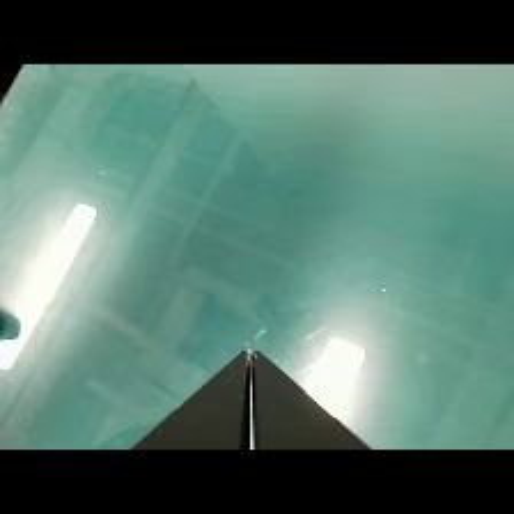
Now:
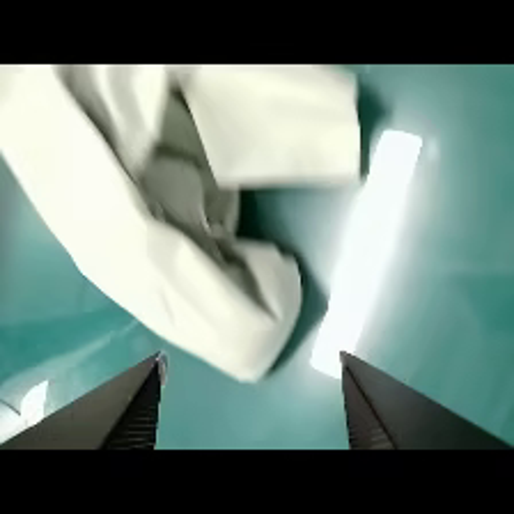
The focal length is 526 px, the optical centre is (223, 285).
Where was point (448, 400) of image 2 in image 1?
out of view
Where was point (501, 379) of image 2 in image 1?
out of view
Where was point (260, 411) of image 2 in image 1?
out of view
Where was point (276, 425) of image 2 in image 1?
out of view
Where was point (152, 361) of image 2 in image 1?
on the gripper
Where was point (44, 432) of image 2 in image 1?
on the gripper
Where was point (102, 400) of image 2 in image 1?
on the gripper
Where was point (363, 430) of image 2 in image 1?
on the gripper
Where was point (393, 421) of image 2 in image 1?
on the gripper
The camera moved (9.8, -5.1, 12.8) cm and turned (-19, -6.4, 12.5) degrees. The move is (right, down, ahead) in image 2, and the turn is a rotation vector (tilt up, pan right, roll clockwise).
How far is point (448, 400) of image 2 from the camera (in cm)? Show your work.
In image 1: out of view, so can't triangulate
Estimated depth ≈ 29.3 cm
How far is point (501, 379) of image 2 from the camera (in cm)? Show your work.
In image 1: out of view, so can't triangulate
Estimated depth ≈ 27.9 cm
